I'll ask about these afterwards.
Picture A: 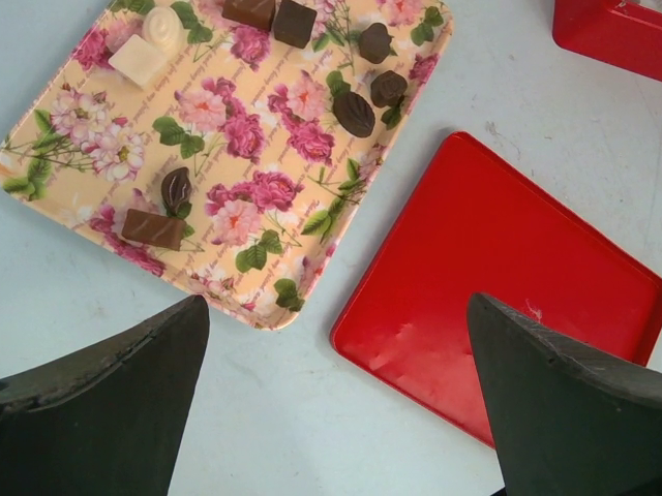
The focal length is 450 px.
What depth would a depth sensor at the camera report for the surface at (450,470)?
330mm
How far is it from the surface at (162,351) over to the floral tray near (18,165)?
249mm
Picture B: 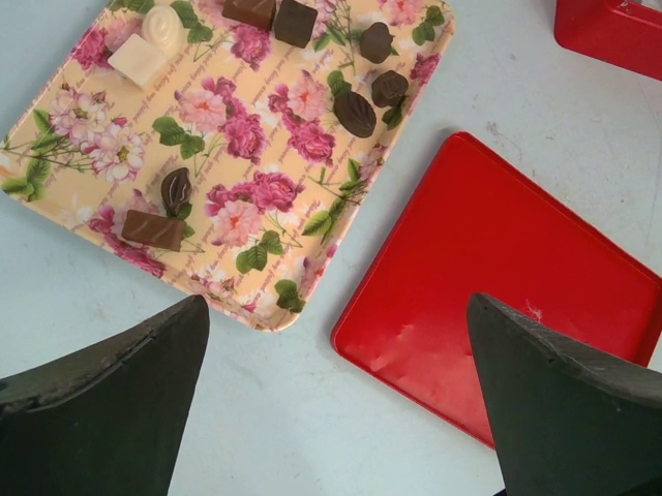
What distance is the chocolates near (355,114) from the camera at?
330mm
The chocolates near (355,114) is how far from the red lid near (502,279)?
174mm
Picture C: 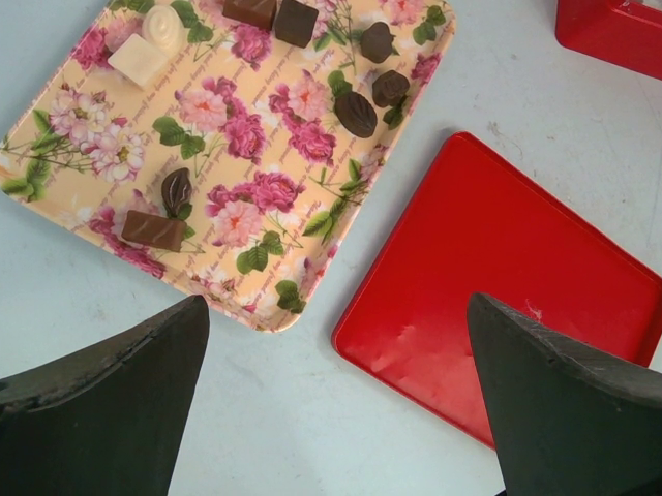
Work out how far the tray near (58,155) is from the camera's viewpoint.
292mm
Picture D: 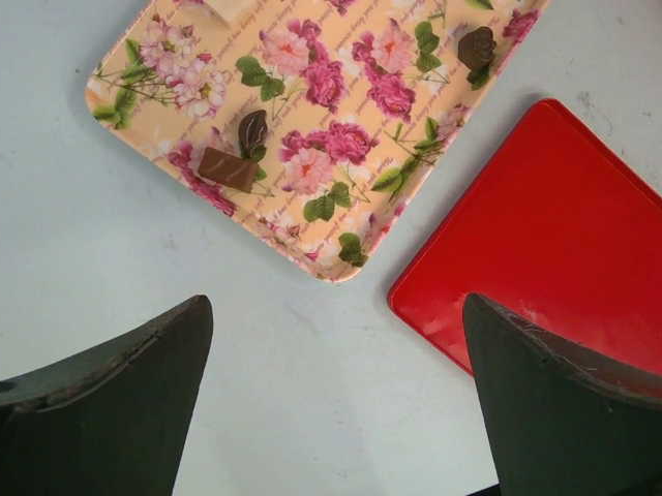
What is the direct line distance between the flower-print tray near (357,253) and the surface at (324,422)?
122mm
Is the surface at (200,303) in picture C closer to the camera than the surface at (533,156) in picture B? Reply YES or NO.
YES
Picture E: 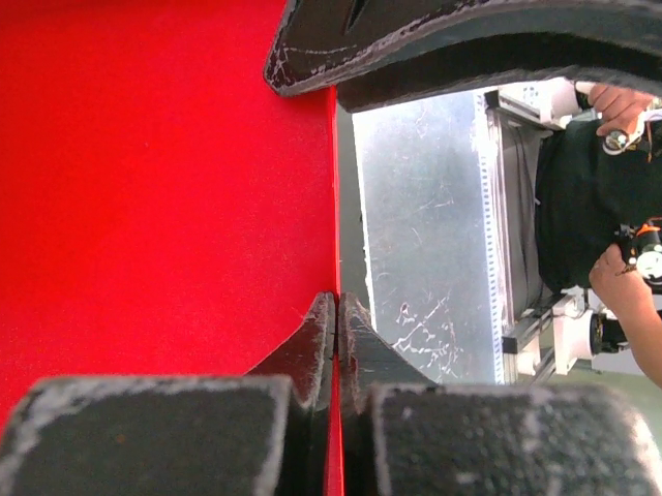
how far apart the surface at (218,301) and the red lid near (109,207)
57mm
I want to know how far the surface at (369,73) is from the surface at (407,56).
37mm
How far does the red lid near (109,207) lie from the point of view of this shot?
169mm
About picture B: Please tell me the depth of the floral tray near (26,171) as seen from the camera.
288mm
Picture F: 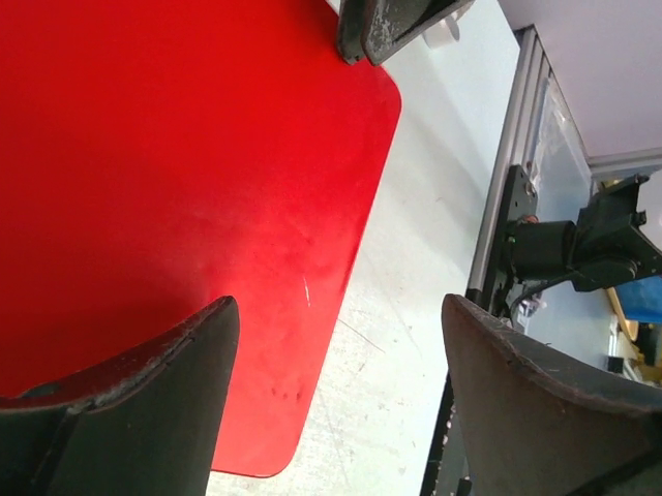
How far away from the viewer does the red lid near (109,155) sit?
131mm
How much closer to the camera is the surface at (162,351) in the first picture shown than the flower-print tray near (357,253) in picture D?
201mm
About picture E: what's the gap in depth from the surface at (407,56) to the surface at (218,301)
41mm
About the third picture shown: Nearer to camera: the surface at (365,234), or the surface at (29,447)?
the surface at (29,447)
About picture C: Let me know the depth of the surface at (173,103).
310mm
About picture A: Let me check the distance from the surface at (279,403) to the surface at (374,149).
199mm
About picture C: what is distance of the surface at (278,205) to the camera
319mm
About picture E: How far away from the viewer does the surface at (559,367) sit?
950mm
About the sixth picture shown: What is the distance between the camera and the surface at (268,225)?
174mm
